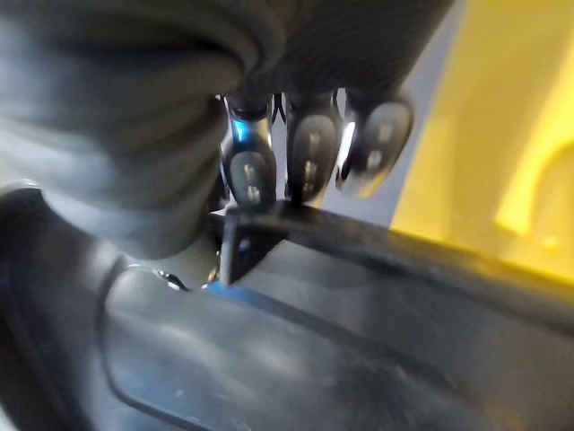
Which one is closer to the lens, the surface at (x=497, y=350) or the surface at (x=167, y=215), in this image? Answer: The surface at (x=167, y=215).
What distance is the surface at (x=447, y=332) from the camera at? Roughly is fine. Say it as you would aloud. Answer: Ten centimetres.
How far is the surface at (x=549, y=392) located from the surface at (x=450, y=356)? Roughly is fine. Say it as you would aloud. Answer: Four centimetres.
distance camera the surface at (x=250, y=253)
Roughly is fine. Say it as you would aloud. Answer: Nine centimetres.
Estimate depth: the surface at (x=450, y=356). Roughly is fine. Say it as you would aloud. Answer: Ten centimetres.
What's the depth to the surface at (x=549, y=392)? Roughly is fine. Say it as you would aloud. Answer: Ten centimetres.
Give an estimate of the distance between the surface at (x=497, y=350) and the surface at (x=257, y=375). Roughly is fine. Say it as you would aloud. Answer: Ten centimetres.
